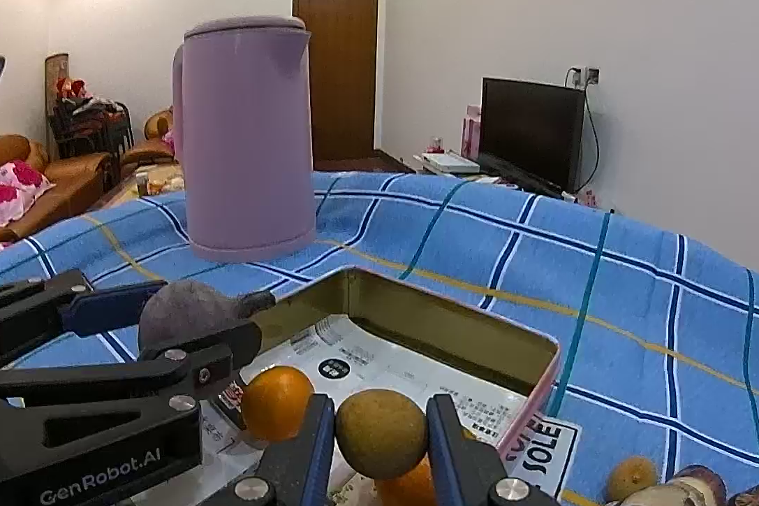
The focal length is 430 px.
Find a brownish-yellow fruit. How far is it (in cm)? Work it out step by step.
Position in the image: (380, 428)
Endpoints: (380, 389), (380, 479)
Size in the image = 479 − 389 = 90 px
Physical size ≈ 2.5 cm
Depth = focal length × physical size ÷ size in the image = 430 × 2.5 ÷ 90 = 11.9 cm
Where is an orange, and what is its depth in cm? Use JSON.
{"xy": [272, 406], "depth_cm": 19.1}
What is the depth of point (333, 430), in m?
0.12
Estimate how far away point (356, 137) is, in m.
4.31
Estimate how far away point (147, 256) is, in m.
0.39
